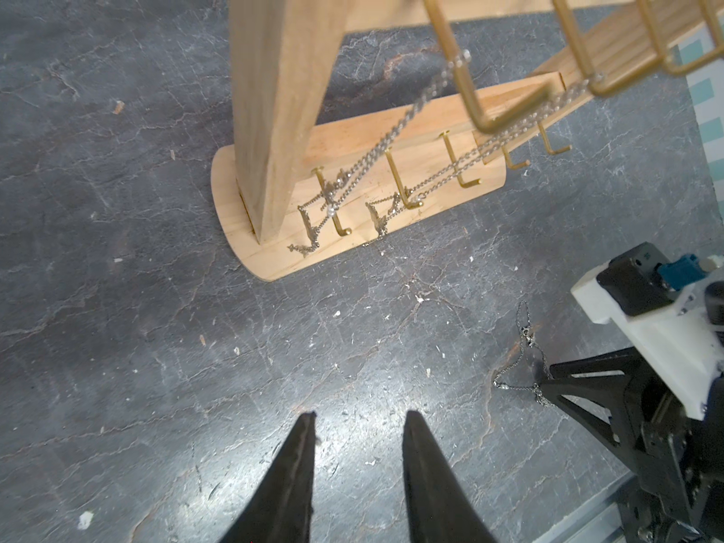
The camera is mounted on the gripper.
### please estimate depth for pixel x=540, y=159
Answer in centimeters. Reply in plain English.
Measured from the camera, pixel x=540, y=159 is 31.8 centimeters away.

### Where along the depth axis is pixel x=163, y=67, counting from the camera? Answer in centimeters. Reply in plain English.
Relative to the camera, pixel x=163, y=67 sits at a depth of 19.4 centimeters.

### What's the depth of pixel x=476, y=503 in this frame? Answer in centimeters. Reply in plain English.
Pixel x=476, y=503 has a depth from the camera of 25.0 centimeters.

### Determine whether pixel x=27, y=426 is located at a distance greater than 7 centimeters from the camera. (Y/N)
Y

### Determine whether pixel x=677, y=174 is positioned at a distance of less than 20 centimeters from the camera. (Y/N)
N

